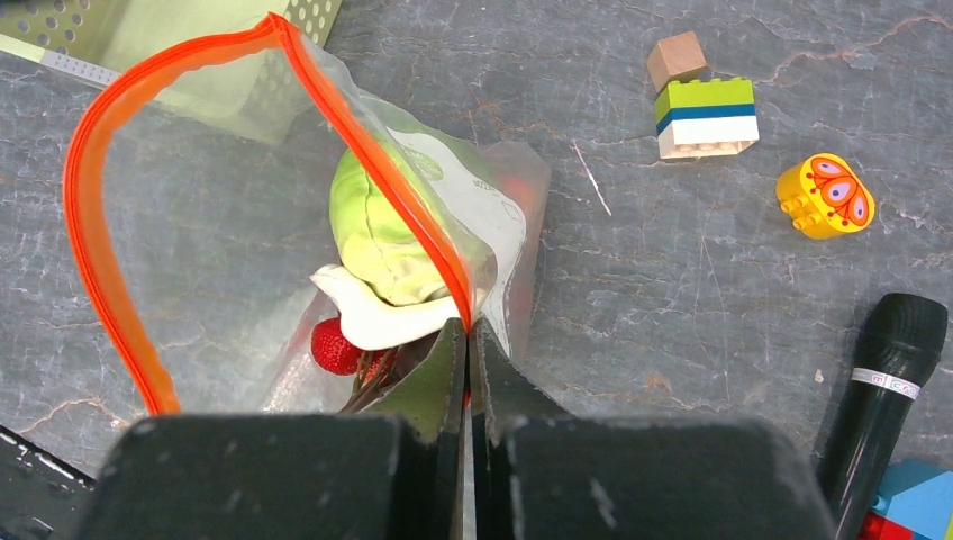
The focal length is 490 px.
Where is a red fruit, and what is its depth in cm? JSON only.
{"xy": [335, 354], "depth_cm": 29.1}
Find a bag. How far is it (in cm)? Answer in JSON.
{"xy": [209, 213], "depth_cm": 39.4}
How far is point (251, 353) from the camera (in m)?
0.379
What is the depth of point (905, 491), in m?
0.327
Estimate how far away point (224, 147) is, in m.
0.401
